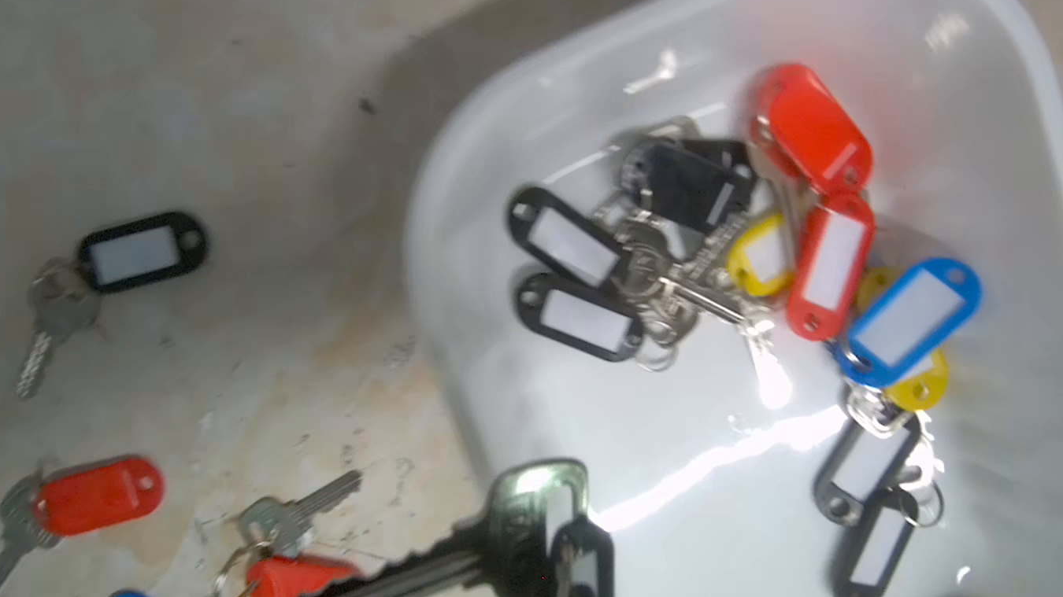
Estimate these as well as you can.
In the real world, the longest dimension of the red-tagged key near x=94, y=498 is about 5.2 cm.
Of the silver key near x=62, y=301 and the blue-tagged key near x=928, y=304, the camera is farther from the silver key.
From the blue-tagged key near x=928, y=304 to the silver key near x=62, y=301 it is 31.0 cm.
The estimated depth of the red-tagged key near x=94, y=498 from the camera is 20.4 cm.
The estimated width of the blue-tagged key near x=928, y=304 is 2.3 cm.
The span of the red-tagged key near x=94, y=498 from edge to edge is 2.2 cm.
